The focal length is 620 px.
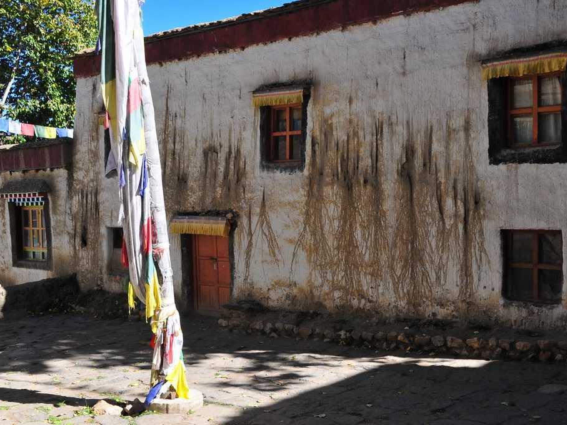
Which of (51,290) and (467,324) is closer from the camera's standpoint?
(467,324)

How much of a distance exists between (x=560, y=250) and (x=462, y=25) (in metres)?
2.96

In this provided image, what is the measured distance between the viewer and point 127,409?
5552mm

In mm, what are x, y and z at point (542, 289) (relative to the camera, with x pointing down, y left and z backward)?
(917, -3080, -7383)

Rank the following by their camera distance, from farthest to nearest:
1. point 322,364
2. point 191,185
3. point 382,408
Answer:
point 191,185, point 322,364, point 382,408

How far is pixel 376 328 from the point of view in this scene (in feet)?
27.1

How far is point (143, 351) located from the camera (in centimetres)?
829

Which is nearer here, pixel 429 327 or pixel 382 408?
pixel 382 408

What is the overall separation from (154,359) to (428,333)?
370 cm

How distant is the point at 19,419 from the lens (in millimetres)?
5545

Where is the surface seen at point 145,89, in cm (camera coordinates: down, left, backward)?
(-113, 126, -566)

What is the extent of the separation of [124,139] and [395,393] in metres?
3.51

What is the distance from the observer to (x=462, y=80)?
7693 mm

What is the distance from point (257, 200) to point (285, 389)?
3.89 metres

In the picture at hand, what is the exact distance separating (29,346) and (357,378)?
4.97m

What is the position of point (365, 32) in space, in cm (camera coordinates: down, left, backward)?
(-245, -111, -845)

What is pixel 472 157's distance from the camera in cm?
765

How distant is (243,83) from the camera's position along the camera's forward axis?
32.0 feet

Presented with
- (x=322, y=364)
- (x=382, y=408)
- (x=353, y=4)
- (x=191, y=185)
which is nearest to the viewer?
(x=382, y=408)

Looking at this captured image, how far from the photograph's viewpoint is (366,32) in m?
8.45

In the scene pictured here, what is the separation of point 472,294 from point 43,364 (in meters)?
5.42

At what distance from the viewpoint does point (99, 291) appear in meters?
11.9

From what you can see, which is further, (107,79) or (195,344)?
(195,344)
